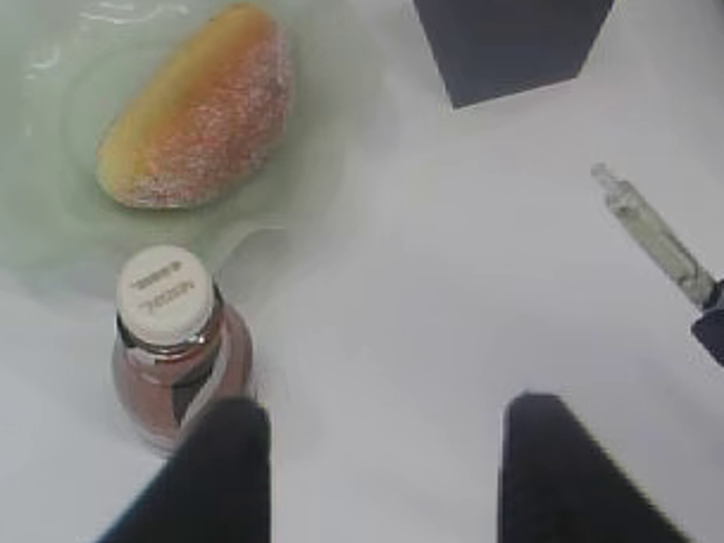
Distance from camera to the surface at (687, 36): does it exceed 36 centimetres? Yep
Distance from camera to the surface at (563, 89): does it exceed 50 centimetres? Yep
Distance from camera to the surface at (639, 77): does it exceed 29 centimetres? Yep
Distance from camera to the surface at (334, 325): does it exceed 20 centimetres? Yep
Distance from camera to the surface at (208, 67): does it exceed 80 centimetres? Nope
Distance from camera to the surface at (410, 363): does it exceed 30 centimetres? Yep
